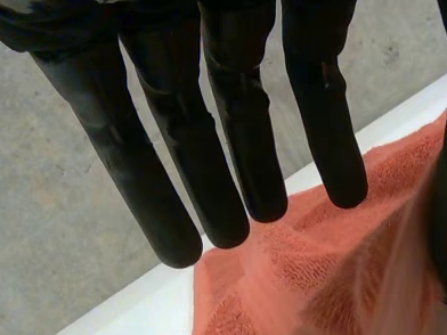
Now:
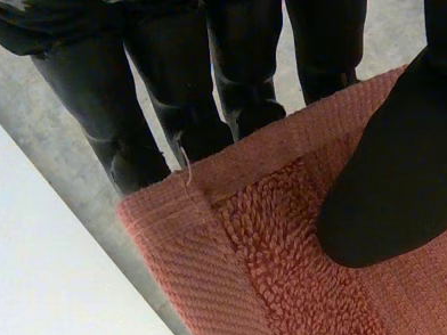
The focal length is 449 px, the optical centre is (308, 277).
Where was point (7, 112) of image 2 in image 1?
out of view
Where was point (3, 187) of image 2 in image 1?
out of view
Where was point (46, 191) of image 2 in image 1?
out of view
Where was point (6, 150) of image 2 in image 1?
out of view
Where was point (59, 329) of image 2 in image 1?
out of view
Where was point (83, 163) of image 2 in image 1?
out of view
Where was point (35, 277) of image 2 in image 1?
out of view
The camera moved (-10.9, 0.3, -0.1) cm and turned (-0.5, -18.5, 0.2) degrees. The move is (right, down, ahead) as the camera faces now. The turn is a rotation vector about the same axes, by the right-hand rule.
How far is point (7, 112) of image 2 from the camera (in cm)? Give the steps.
In image 1: out of view, so can't triangulate
Depth ≈ 59.7 cm
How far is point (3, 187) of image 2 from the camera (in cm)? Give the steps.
In image 1: out of view, so can't triangulate
Depth ≈ 51.3 cm
